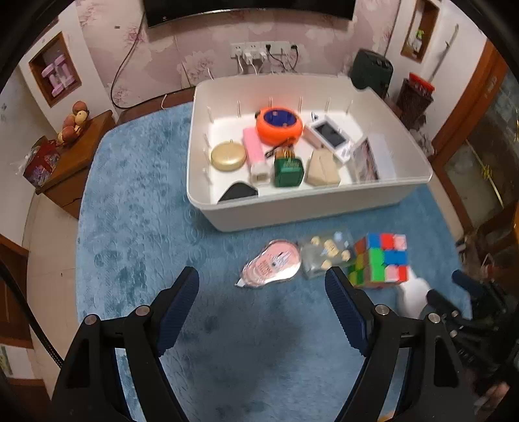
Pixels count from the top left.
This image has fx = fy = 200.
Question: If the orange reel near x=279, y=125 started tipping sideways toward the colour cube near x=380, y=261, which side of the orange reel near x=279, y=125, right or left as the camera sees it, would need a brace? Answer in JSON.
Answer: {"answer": "right"}

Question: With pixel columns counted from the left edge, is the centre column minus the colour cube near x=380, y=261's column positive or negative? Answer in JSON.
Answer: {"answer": "negative"}

